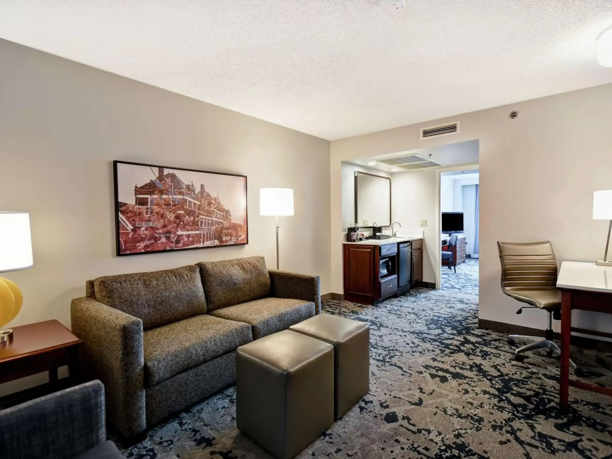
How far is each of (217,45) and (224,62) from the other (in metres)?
0.23

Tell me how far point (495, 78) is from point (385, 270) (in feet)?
9.23

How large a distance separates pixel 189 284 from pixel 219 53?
184cm

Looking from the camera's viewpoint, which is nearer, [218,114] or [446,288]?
[218,114]

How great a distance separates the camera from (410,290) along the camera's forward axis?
17.7 feet

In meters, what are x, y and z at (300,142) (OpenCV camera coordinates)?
(-0.07, -1.20, 4.31)

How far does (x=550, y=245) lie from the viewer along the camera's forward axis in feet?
10.2

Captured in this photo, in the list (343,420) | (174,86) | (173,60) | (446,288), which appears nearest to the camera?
(343,420)

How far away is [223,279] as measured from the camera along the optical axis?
9.69 feet

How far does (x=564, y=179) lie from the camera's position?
10.1 feet

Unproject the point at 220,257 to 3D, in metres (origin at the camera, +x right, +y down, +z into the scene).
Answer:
(-0.92, 0.30, 3.32)

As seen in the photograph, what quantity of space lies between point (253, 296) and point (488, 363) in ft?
7.25

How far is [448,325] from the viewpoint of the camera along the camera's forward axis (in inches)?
142

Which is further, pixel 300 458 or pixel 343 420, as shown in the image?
pixel 343 420

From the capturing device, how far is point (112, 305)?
2202 millimetres

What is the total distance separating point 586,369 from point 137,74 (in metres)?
4.39

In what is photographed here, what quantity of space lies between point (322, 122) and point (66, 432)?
365 centimetres

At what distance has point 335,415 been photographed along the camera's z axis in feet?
6.31

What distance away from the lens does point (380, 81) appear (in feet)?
9.04

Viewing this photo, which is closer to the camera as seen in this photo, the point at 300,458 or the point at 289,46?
the point at 300,458

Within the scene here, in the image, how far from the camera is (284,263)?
4077 millimetres

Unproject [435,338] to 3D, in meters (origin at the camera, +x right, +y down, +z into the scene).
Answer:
(1.34, 1.13, 3.23)

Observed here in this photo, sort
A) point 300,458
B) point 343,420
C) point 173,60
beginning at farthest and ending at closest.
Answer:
point 173,60
point 343,420
point 300,458
